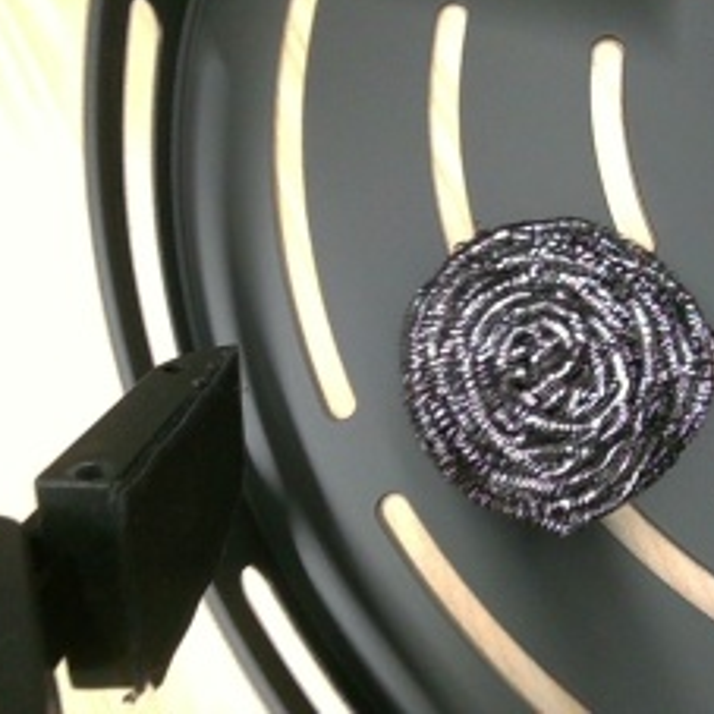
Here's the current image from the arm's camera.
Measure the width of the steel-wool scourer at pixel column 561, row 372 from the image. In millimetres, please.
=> That'd be about 55 millimetres.
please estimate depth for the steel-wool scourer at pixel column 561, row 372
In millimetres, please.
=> It's about 121 millimetres away.
